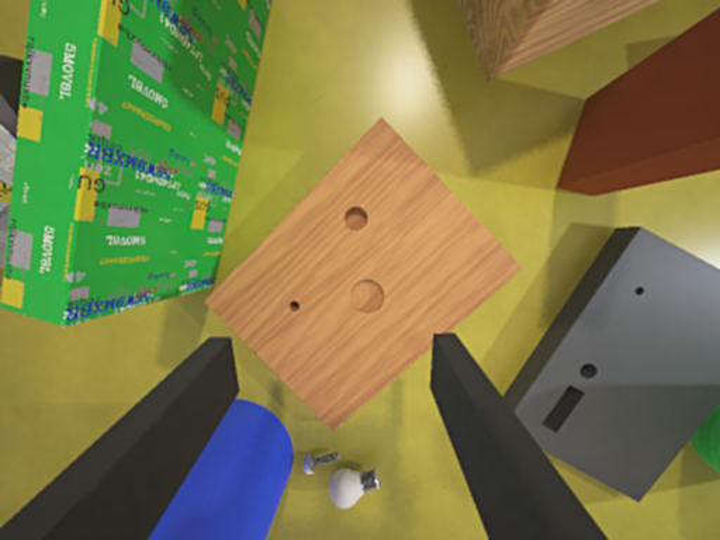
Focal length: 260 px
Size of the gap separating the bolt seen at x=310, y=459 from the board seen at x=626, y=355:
115 millimeters
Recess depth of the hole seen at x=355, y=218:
7 millimeters
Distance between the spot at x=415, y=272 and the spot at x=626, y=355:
138 millimeters
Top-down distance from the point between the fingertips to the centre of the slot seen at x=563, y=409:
148 millimeters
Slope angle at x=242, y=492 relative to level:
89°
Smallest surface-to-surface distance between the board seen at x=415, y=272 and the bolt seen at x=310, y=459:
21 millimeters
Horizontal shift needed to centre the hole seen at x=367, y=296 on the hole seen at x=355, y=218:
51 millimeters
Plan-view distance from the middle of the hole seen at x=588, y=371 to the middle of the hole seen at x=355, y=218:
174 millimeters
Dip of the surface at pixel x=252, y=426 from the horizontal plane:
89°
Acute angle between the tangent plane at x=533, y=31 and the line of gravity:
0°
